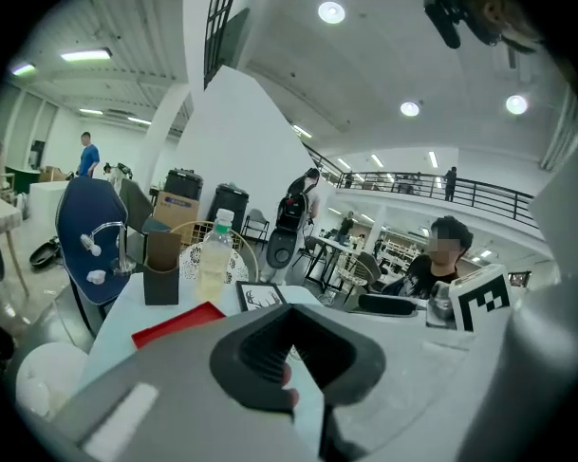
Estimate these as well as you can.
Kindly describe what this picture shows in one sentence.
The picture shows a wide-angle view from behind a dark gripper over a light-coloured table holding a bottle and other items, in a large indoor space with several people and a railed upper level.
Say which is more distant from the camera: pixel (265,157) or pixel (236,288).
pixel (265,157)
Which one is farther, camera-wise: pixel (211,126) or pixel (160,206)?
pixel (211,126)
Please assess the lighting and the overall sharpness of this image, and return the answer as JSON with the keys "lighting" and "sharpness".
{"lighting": "bright indoor lighting from ceiling lamps", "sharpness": "somewhat soft"}
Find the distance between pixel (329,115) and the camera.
4.54 m
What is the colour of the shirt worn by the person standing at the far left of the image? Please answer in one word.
Blue
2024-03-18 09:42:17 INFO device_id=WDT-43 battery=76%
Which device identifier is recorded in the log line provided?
The recorded device identifier is WDT-43.
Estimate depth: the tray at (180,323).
0.23 m
